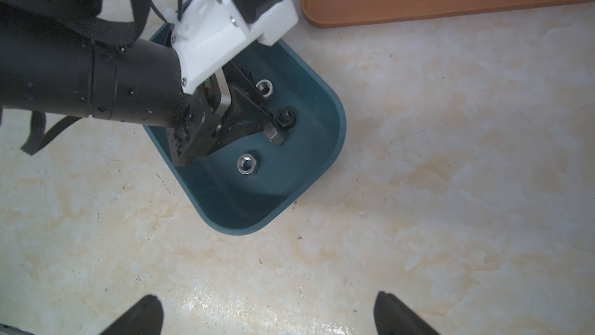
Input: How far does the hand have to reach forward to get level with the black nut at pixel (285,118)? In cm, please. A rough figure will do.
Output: 20cm
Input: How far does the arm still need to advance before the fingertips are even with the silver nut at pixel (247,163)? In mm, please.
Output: 188mm
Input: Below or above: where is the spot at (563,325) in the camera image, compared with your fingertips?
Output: Below
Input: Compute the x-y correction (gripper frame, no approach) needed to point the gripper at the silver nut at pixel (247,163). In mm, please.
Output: Left by 28mm and down by 28mm
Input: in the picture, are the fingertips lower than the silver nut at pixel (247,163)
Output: Yes
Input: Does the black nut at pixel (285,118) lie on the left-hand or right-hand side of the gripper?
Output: Right
